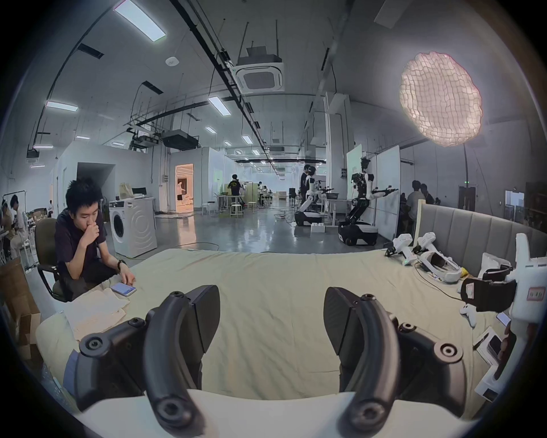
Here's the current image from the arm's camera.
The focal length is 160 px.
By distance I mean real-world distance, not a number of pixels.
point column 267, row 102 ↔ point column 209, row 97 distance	3.27 m
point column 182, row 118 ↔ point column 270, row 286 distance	7.57 m
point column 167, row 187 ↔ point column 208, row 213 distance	2.69 m
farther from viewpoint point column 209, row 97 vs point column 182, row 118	Point column 182, row 118
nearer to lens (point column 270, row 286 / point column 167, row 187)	Point column 270, row 286
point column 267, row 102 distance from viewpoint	5.51 m
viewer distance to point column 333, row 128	5.28 m
